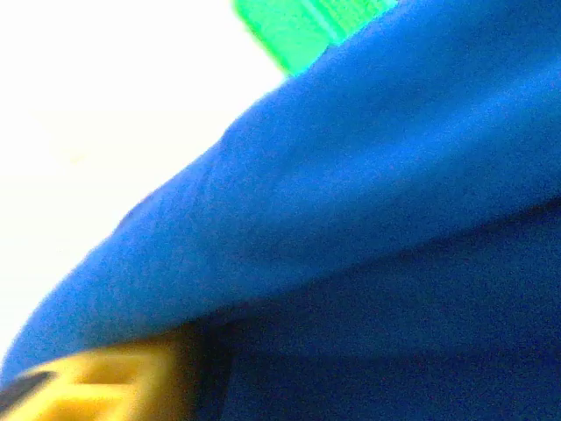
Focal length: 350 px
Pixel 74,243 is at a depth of 25.8cm.
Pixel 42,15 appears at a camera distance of 33.0cm.
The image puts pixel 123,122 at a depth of 32.4cm.
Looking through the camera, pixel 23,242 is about 24.2cm away.
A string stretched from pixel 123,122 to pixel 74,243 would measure 12.7cm.
